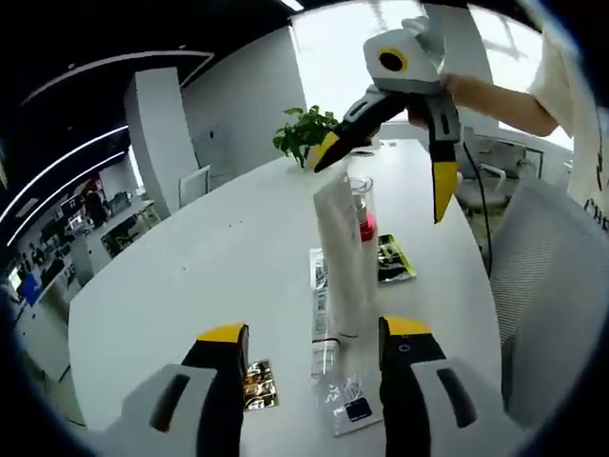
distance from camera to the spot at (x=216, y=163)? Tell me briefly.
The spot at (x=216, y=163) lies at roughly 3.092m from the camera.

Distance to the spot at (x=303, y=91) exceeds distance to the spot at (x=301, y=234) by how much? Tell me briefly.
The spot at (x=303, y=91) is farther from the camera than the spot at (x=301, y=234) by 1.658m.

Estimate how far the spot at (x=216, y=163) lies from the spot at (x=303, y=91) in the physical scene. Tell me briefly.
The spot at (x=303, y=91) and the spot at (x=216, y=163) are 1.914m apart.

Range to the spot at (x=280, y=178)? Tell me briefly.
The camera is separated from the spot at (x=280, y=178) by 0.937m.

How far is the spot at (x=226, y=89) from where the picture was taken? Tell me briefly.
From where the picture was taken, the spot at (x=226, y=89) is about 2.375m away.

